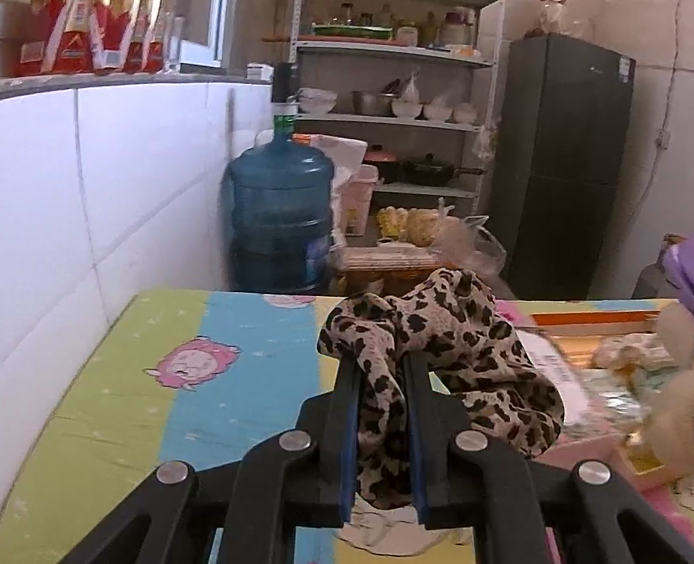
[request] How far are the spot at column 576, row 153 and the spot at column 440, row 86 from each other (metres)? Leave out the unit.
[reply] 0.83
[request] How far are the spot at column 99, row 427 and the spot at column 525, row 96 from each other (metres)? Leave out the unit.
[reply] 2.11
[request] How far are the spot at column 373, row 243 and the spot at column 424, row 58 from each other (metres)? Leave out the unit.
[reply] 1.10
[request] In this image, is the spot at column 99, row 427 over 0.1 meters away from the camera? True or false?
[reply] True.
[request] Quick one: the spot at column 130, row 241 or the spot at column 576, row 153, which is farther out from the camera?
[reply] spot at column 576, row 153
[request] For this image, determine the depth of the spot at column 525, row 96. Answer in metres. Leave out the unit.
[reply] 1.72
[request] i need the depth for the spot at column 373, row 243
Answer in metres. Leave out the unit.
[reply] 1.42
